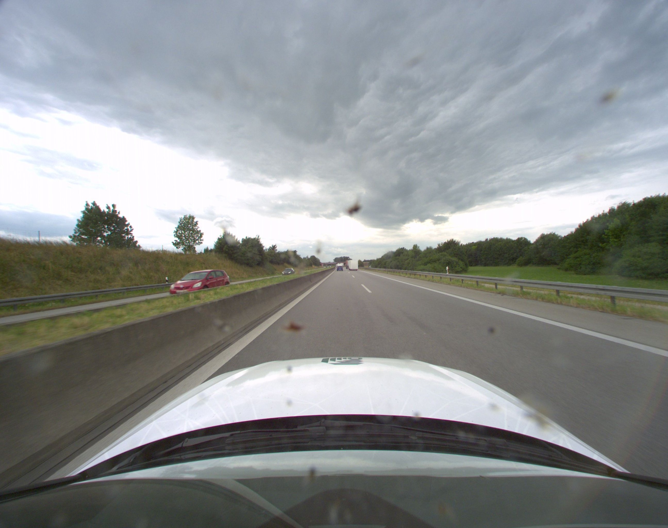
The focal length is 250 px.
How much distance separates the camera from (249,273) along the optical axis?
173 ft

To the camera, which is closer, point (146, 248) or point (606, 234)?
point (146, 248)

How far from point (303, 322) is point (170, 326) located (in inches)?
130

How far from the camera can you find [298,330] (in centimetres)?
587

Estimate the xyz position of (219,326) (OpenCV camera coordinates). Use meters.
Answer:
(-2.46, 1.30, 5.17)

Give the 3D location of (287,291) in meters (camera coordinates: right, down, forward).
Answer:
(-2.37, 1.35, 11.70)

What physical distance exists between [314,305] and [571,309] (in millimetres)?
8423

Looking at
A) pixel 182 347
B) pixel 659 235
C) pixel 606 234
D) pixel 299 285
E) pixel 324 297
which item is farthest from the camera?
pixel 606 234

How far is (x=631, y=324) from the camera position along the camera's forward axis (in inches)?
230

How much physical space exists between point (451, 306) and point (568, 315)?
300cm

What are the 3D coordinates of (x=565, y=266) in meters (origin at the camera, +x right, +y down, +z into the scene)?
(59.47, 0.96, 65.41)

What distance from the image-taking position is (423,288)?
51.3 ft

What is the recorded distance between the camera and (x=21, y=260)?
17608 millimetres

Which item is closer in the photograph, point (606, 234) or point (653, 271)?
point (653, 271)

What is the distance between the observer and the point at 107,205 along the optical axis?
30558 mm

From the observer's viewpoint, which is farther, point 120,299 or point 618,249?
point 618,249

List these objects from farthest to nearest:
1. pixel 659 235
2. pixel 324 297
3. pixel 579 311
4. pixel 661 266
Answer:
pixel 659 235, pixel 661 266, pixel 324 297, pixel 579 311

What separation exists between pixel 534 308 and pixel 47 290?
27.2m

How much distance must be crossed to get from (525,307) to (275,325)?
26.5ft

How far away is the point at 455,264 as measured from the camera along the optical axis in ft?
260

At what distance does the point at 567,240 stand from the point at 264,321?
3579 inches

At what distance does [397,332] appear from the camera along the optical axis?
216 inches

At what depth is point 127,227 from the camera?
32.2 m
